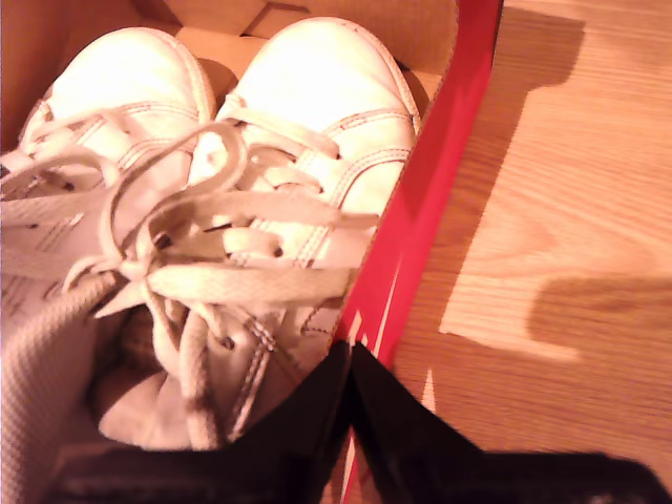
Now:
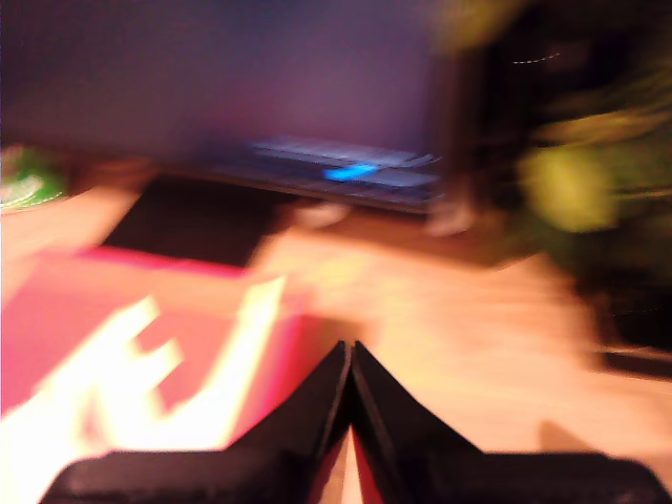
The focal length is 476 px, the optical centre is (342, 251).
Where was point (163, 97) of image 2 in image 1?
out of view
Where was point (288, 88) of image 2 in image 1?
out of view
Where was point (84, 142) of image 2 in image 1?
out of view
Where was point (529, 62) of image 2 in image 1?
out of view
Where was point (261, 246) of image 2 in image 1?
out of view
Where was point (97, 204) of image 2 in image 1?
out of view
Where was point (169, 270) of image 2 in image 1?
out of view
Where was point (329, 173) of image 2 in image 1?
out of view
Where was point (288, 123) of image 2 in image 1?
out of view
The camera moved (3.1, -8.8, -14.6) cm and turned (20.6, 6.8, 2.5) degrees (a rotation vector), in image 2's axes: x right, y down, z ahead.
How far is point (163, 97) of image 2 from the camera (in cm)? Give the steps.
Same point in image 1: out of view, so can't triangulate
Depth by eye: about 34.7 cm
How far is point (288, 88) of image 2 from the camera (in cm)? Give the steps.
Same point in image 1: out of view, so can't triangulate
Depth by eye: about 30.9 cm
